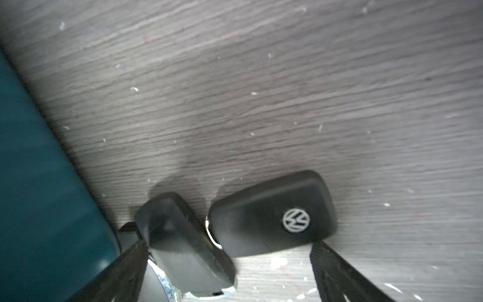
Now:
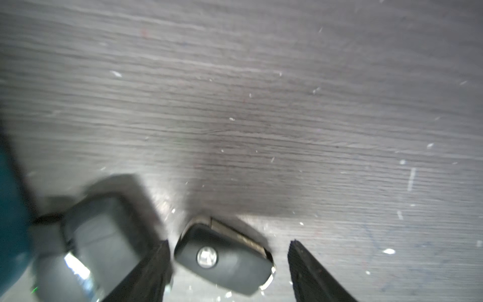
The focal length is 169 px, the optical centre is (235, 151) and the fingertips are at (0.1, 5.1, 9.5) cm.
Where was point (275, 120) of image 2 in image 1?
[311, 74]
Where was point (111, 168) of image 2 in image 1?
[154, 179]
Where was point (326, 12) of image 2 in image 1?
out of view
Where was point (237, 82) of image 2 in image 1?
[250, 45]
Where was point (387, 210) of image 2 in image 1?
out of view
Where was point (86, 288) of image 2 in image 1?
[166, 286]
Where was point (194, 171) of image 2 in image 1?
[228, 164]
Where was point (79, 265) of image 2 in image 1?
[156, 266]
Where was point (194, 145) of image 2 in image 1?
[220, 137]
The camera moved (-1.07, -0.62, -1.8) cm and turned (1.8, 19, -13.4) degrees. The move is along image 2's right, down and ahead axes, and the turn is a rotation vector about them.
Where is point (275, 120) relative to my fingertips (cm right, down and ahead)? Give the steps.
Same point in image 1: (311, 74)
Lens distortion: small, but non-square pixels can throw off triangulation
Depth ≈ 10.4 cm
Right of the camera = (x − centre x) × depth ÷ focal length = (275 − 235) × 10.4 ÷ 169 = 2.5 cm
Down from the camera = (y − centre y) × depth ÷ focal length = (120 − 151) × 10.4 ÷ 169 = -1.9 cm
Offset = (right, down, depth) − fingertips = (2.5, -1.9, 10.4) − (0.1, 5.1, 9.5) = (2.4, -7.0, 0.9) cm
Between the fingers? no
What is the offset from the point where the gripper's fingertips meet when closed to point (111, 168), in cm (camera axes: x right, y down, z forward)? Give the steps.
Same point in image 1: (154, 179)
Lens distortion: small
With the camera's turn undone = (154, 179) rotated by (-1.8, -19, 13.4) degrees = (61, 160)
Parallax in x = 61 − 111 = -50 px
Pixels from centre = 61 − 235 = -174 px
Depth = (focal length × move right − pixels from centre × move ahead) ÷ parallax = (169 × (-1.07) − (-174) × (-1.8)) ÷ (-50) = (-180.83 − 313.2) ÷ (-50) = -494.03 ÷ (-50) = 9.9 cm
Right of the camera = (x − centre x) × depth ÷ focal length = (111 − 235) × 9.9 ÷ 169 = -7.3 cm
Down from the camera = (y − centre y) × depth ÷ focal length = (168 − 151) × 9.9 ÷ 169 = 1.0 cm
Offset = (right, down, depth) − fingertips = (-7.3, 1.0, 9.9) − (0.1, 5.1, 9.5) = (-7.4, -4.1, 0.4) cm
Between the fingers? no
